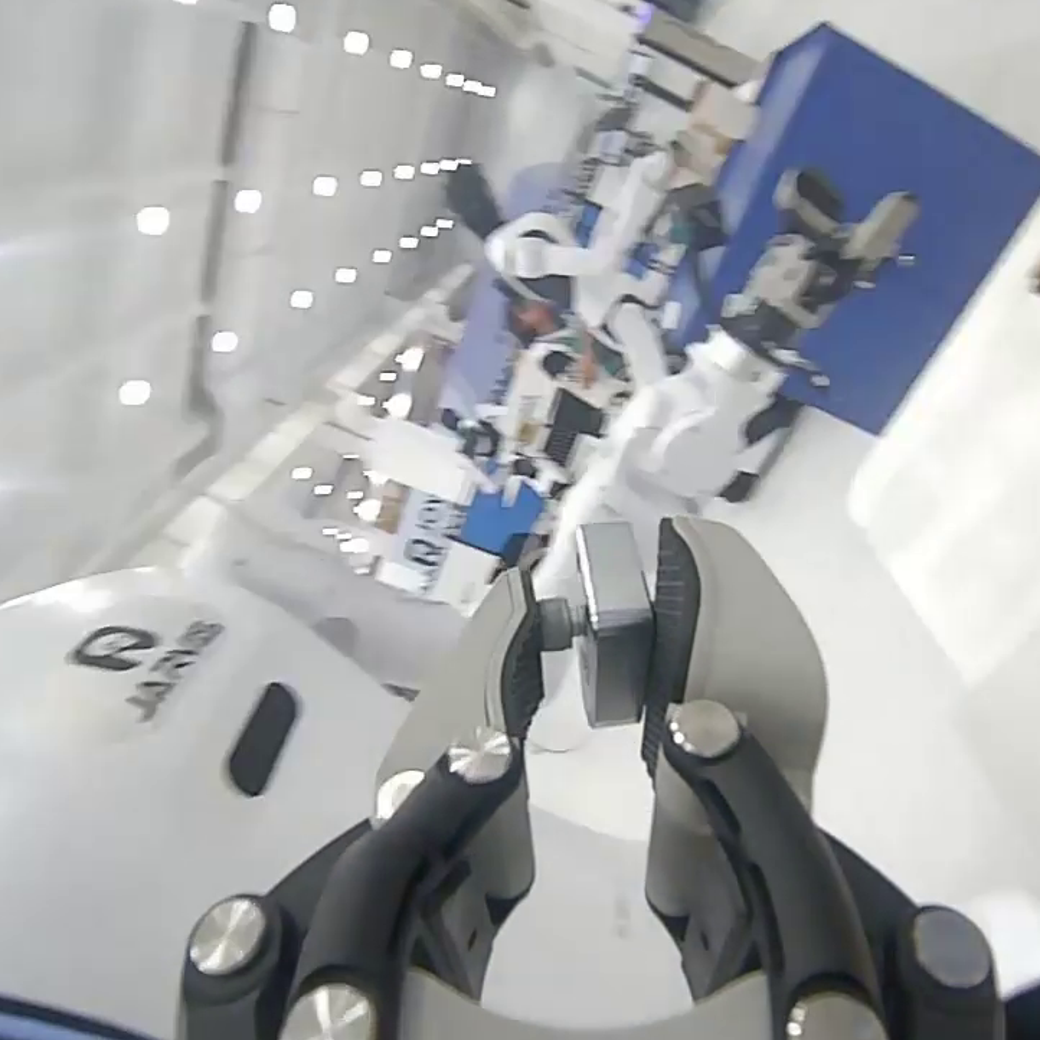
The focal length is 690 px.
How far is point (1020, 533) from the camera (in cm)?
53.5
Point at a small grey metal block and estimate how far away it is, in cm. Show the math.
Location: (614, 640)
Edges: (615, 522), (615, 725)
Size in the image = 725 - 522 = 203 px
True size ≈ 3.8 cm
Depth = focal length · true size / size in the image = 690 · 3.8 / 203 = 12.9 cm
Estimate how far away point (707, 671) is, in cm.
10.1
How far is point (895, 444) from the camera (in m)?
0.727
